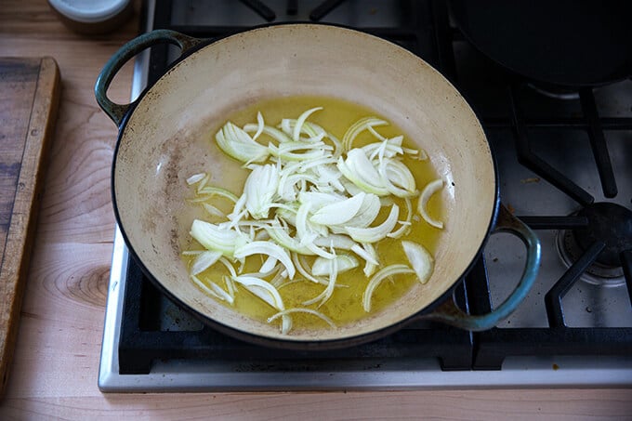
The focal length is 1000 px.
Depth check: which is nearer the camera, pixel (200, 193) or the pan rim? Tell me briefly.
The pan rim is nearer.
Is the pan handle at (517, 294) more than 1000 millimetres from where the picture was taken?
No
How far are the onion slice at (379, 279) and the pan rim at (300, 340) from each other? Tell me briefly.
About 127 millimetres apart.
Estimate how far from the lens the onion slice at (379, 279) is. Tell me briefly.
That's 859 millimetres.
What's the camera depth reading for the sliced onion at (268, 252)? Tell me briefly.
Roughly 863 millimetres.
